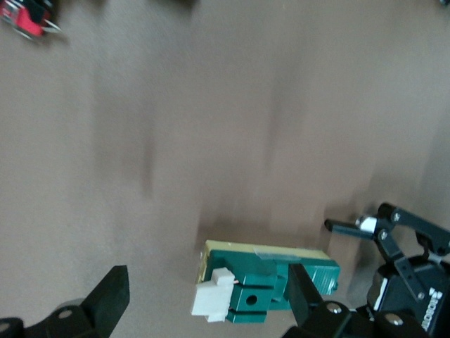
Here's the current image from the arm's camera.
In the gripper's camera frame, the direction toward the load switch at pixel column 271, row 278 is down.
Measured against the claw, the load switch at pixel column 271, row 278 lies right.
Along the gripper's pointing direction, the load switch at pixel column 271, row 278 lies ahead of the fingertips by 3 centimetres.
